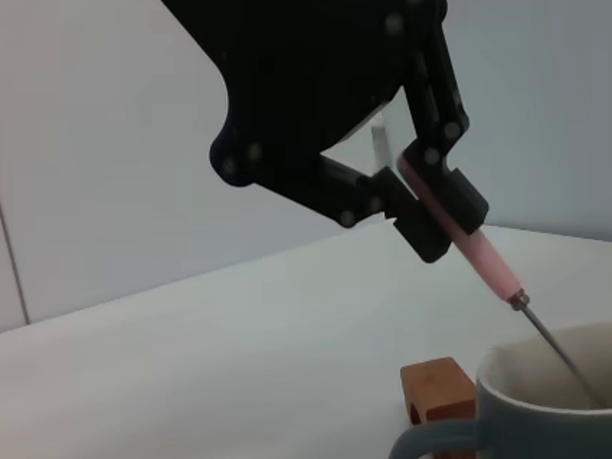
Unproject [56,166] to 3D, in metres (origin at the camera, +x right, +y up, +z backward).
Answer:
(-0.237, 0.061, -0.844)

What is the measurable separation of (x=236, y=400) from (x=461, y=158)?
18.39 inches

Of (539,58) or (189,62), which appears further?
(189,62)

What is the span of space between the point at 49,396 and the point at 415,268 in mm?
327

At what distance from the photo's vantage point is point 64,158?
2.775 ft

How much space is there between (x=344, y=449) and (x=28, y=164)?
1.646 ft

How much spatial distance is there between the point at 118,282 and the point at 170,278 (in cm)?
5.3

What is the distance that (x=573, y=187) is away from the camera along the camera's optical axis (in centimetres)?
78.6

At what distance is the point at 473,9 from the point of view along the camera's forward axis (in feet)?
2.774

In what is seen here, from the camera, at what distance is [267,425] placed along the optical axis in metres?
0.500

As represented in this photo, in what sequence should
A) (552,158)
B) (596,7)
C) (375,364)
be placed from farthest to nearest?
(552,158) > (596,7) > (375,364)

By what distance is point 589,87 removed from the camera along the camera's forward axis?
73.8 centimetres

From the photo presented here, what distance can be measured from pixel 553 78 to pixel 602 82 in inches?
2.25

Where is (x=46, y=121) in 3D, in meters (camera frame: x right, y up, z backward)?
(-0.244, 0.102, -0.836)

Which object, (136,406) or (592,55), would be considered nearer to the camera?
(136,406)

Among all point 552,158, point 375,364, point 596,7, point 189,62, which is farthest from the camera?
point 189,62

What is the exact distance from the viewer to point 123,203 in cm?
87.6

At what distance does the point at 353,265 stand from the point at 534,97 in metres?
0.233

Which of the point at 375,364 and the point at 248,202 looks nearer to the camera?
the point at 375,364

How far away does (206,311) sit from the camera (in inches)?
30.29

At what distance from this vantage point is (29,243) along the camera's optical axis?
2.748 ft

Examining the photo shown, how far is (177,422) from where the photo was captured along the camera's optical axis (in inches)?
20.83

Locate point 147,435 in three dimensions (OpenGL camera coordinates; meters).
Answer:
(-0.092, -0.119, -0.520)
